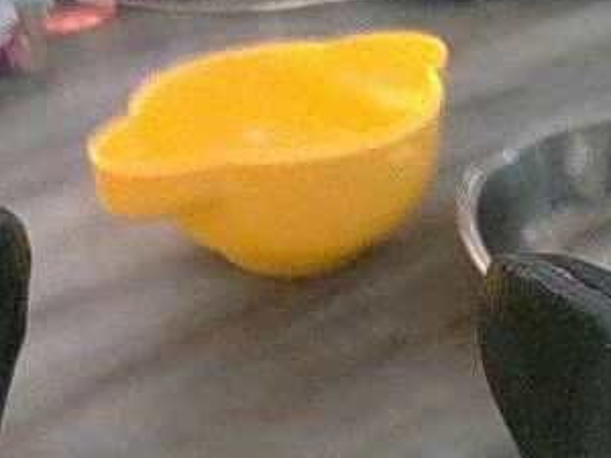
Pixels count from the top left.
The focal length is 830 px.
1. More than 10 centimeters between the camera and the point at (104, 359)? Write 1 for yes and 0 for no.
1
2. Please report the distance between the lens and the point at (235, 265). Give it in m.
Around 0.291 meters.
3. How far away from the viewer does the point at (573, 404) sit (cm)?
Maybe 8.6 centimeters.
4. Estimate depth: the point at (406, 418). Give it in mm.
Around 226 millimeters.
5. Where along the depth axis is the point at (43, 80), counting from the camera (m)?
Approximately 0.480 meters.
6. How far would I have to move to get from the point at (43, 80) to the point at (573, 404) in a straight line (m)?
Around 0.449 meters, point to point.
